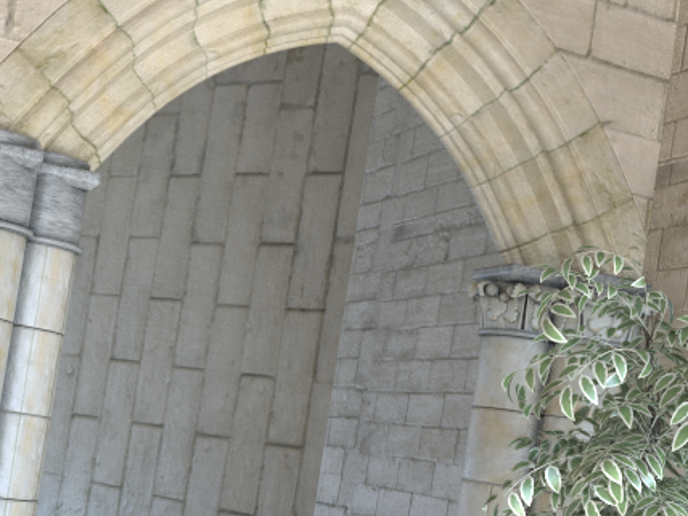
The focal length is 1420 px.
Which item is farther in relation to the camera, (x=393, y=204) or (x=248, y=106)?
(x=248, y=106)

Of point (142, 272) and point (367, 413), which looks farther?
point (142, 272)

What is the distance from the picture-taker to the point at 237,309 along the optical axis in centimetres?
724

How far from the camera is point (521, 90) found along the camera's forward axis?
14.2 feet

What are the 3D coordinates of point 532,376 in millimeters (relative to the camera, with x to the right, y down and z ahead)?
(421, 265, 3156)

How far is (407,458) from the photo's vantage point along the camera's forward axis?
5.79 metres

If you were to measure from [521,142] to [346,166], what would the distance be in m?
2.59

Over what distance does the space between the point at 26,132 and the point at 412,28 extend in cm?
125

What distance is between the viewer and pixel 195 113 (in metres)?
7.73

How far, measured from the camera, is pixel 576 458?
3051 millimetres

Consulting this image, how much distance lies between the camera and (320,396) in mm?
6768

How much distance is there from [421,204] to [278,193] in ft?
4.09

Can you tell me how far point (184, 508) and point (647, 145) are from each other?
3617 mm

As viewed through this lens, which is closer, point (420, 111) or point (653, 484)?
point (653, 484)

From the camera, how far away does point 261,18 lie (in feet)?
13.8

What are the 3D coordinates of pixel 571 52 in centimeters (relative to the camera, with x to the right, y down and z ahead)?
(69, -62, 441)

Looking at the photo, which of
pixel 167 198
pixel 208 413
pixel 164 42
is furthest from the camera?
pixel 167 198

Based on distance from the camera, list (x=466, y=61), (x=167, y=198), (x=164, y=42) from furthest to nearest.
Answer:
(x=167, y=198), (x=466, y=61), (x=164, y=42)

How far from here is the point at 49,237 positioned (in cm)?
388

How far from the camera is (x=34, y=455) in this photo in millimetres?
3842

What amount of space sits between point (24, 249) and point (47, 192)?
0.17 m

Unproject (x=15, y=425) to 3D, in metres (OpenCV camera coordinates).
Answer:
(-0.88, 0.45, 3.80)

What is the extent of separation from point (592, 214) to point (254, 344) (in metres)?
3.03
